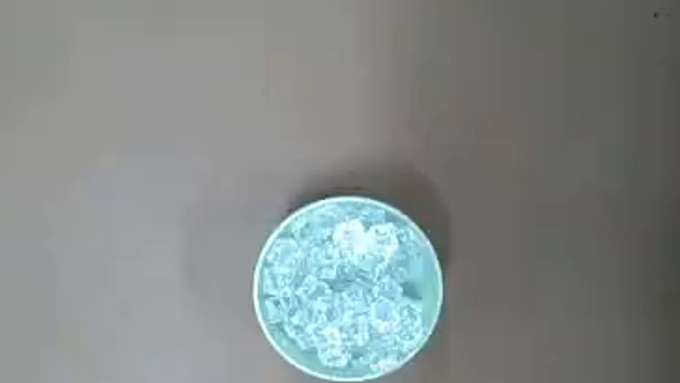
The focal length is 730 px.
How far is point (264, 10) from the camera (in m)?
0.541
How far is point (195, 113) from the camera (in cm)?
55.1
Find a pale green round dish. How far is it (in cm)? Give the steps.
Position in the image: (348, 275)
Endpoints: (255, 289), (441, 289)
Span in pixels = 441 - 255 = 186 px
True span ≈ 13.5 cm
Distance from the camera = focal length * true span / span in pixels = 730 * 13.5 / 186 = 53.0 cm
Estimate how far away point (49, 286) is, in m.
0.569
